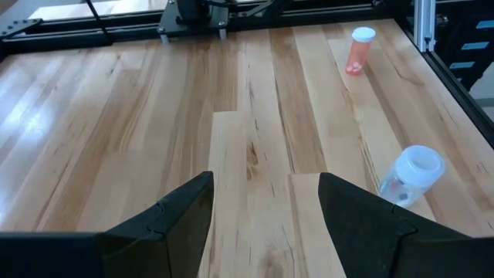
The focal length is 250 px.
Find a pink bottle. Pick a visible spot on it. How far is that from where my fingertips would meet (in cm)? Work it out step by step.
Where the fingertips would meet: pixel (272, 185), depth ≈ 11.0 cm
Pink bottle: pixel (364, 33), depth ≈ 33.1 cm
Forward = object depth - fingertip depth = 33.1 - 11.0 = 22.1 cm
Right of the fingertips ≈ 14.5 cm
Down from the fingertips ≈ -16.3 cm
Total distance = sqrt(forward^2 + right^2 + down^2) = sqrt(22.1^2 + 14.5^2 + (-16.3)^2) = 31.1 cm
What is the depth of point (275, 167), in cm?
28.8
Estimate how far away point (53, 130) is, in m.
0.35
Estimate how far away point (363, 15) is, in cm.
45.7
